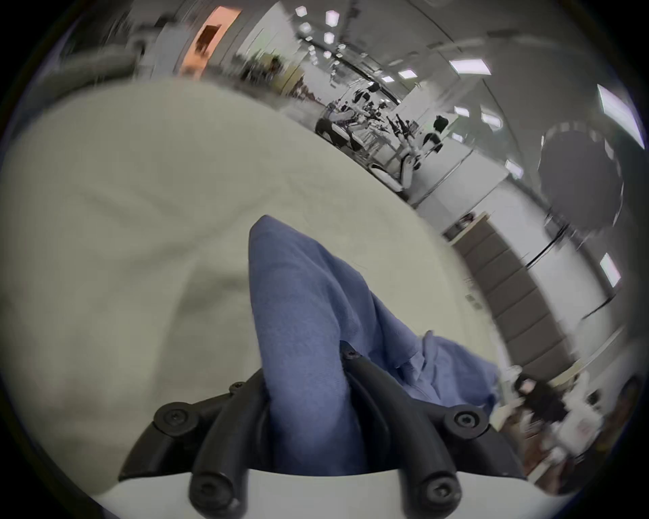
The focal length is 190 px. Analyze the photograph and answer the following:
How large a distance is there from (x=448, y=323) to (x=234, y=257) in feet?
1.37

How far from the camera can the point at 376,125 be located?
378.0 centimetres

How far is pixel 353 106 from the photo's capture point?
2.76 meters

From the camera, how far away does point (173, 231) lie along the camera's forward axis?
130 mm

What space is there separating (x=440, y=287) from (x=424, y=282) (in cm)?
11.0

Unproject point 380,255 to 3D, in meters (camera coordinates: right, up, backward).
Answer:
(0.097, 0.008, -0.327)

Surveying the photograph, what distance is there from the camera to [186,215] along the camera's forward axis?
0.14 meters

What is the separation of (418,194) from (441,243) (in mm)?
2949

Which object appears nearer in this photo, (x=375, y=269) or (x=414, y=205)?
(x=375, y=269)

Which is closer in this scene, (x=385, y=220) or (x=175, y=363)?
(x=175, y=363)

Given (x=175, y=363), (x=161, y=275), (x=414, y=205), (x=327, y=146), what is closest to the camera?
(x=175, y=363)

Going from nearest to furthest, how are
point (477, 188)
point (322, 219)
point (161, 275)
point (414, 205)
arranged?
point (161, 275) < point (322, 219) < point (477, 188) < point (414, 205)

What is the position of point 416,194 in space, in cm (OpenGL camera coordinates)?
(183.0, 133.0, -341.9)

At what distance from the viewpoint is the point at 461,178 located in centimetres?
248.6

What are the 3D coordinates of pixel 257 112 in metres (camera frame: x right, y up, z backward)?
(-0.229, 0.504, -0.499)

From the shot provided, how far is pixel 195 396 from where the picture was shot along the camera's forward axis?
0.08 metres

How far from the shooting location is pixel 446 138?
3050 millimetres

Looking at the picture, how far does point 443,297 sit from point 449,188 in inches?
125.97

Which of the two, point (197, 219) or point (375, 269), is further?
point (375, 269)

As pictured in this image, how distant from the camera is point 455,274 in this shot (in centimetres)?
67.6

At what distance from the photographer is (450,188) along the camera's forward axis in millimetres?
2669

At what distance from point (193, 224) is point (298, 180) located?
218mm

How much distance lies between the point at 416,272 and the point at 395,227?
6.45 inches
